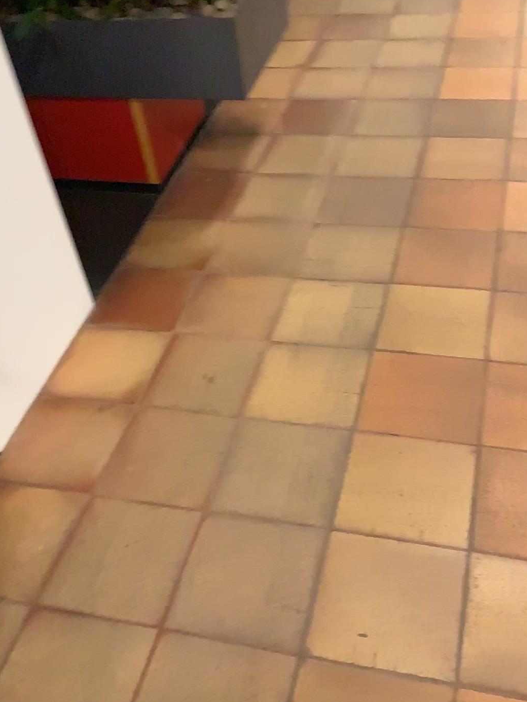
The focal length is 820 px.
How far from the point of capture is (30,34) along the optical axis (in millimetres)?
2124

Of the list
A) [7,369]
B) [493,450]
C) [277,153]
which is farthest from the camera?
[277,153]

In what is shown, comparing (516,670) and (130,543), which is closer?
(516,670)

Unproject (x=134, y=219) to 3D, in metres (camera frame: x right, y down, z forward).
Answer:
(-0.38, -0.39, 2.42)

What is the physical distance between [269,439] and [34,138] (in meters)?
1.22

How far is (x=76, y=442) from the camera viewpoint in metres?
1.79

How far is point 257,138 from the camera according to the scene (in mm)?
2675

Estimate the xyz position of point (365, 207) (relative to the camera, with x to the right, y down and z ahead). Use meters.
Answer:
(0.29, -0.41, 2.33)

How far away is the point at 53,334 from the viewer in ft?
6.34

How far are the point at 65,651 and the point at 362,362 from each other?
864mm

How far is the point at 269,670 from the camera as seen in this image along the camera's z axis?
1.36 metres

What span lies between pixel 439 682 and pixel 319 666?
192 mm

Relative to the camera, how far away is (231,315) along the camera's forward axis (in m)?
2.05

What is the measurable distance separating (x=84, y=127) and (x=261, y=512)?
1396 millimetres

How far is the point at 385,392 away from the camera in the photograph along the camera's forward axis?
1784mm

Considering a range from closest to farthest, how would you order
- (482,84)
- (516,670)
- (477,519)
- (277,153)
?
(516,670) → (477,519) → (277,153) → (482,84)

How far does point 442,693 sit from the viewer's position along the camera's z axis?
130cm

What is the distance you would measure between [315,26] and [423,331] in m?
1.93

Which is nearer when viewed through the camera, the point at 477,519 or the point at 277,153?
the point at 477,519

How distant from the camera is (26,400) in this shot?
1870 millimetres

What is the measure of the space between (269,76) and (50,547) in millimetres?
2037

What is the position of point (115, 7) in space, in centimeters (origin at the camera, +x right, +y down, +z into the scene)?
(-40, -93, 219)
